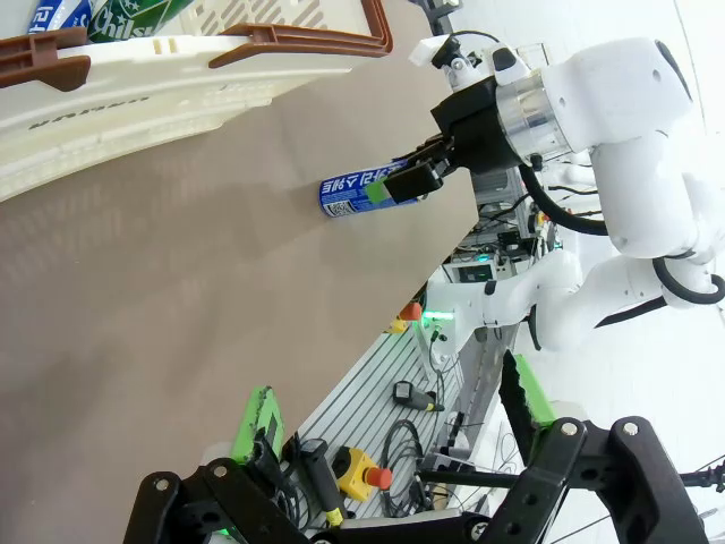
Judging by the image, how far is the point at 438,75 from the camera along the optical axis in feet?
3.03

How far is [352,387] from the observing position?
78.0 centimetres

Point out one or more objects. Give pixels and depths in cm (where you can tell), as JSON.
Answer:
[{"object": "green can", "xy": [137, 17], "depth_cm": 21.2}, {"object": "blue can", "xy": [57, 13]}, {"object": "basket", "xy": [171, 79], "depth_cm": 15.9}]

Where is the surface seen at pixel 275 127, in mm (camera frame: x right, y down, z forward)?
(-103, -176, 451)

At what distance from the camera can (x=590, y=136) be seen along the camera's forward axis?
311 millimetres

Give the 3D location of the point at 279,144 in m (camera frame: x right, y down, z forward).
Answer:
(-0.099, -0.156, 0.456)

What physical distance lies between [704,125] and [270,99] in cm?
394.3

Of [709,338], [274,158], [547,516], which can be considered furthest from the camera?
[709,338]

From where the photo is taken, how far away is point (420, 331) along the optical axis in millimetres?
989

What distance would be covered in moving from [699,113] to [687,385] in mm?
2312

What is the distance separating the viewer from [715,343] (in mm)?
2611

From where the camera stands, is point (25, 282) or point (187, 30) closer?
point (25, 282)

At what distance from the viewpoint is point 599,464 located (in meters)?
0.09

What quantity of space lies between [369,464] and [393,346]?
0.927 ft

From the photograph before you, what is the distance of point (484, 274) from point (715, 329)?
236.8 cm

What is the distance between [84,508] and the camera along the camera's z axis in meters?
0.23

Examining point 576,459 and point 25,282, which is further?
point 25,282

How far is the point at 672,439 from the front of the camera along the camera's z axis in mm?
2187
